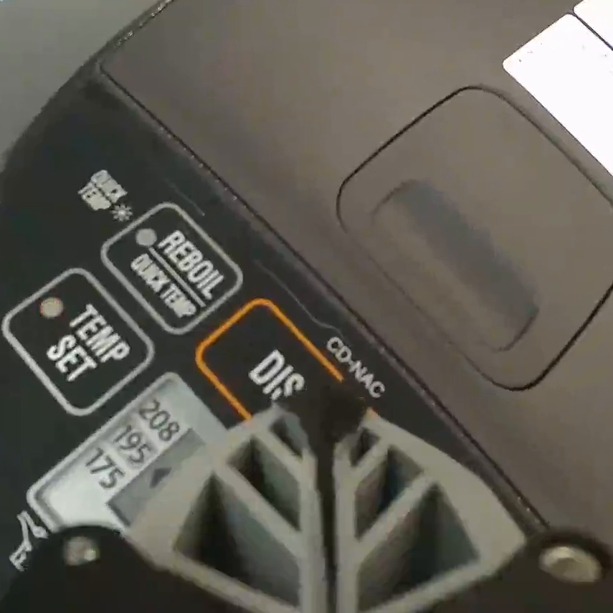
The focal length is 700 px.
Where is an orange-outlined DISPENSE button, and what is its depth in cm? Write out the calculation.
Pixel: (256, 357)
Edges: (227, 399), (302, 332)
Size in pixels = √((302 − 227)² + (399 − 332)²) = 101 px
Physical size ≈ 1.8 cm
Distance = focal length × physical size / size in pixels = 700 × 1.8 / 101 = 12.5 cm
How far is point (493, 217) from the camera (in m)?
0.152
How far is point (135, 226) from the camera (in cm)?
13.1
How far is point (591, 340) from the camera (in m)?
0.147
